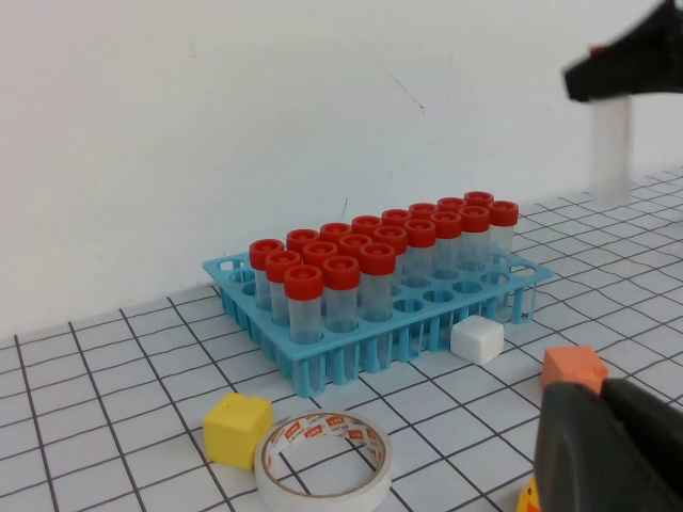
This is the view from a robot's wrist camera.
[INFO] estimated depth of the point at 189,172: 68.1 centimeters.
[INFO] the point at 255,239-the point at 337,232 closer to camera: The point at 337,232.
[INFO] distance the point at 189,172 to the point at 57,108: 13.9 centimeters.
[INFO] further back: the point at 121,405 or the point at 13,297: The point at 13,297.
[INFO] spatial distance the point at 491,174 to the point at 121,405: 61.5 centimeters.
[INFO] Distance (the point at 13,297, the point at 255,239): 25.5 centimeters.
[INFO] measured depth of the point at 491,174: 93.5 centimeters.
